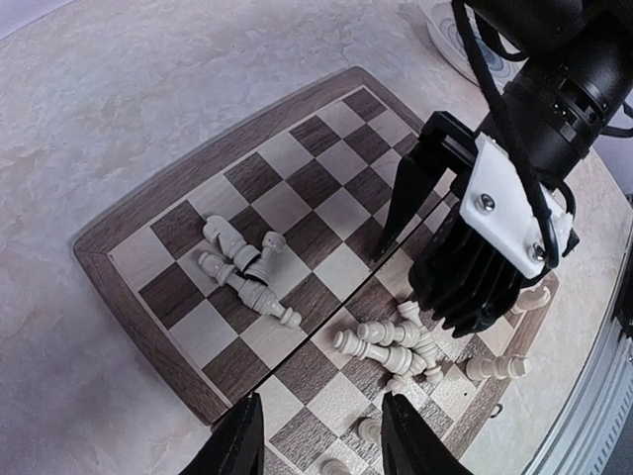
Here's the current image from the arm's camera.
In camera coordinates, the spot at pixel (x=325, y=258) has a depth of 22.8 centimeters.
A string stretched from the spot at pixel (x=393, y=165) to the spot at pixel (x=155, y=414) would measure 25.0 centimeters.
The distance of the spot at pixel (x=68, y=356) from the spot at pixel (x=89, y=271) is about 6.4 centimeters.
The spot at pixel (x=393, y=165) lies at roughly 26.9 centimeters from the camera.
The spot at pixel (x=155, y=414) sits 18.9 centimeters from the camera.
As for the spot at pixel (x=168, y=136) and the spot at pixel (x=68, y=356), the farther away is the spot at pixel (x=168, y=136).
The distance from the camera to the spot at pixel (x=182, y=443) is 18.7 centimeters.
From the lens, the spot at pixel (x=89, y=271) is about 18.6 centimeters away.
